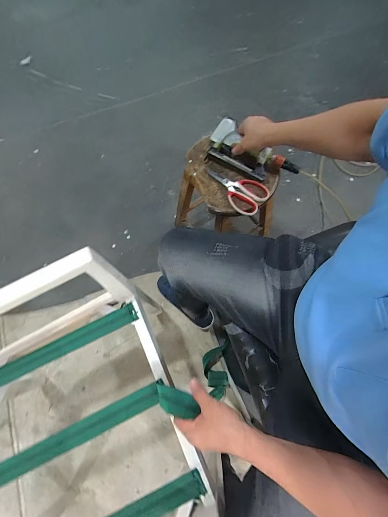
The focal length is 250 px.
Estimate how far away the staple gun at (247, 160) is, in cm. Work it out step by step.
Endpoints: (223, 118), (298, 173)
Actual span ≈ 25.8 cm
Apparent span = √((298 - 223)² + (173 - 118)²) = 93 px
Depth = focal length × actual span / apparent span = 250 × 25.8 / 93 = 69.4 cm
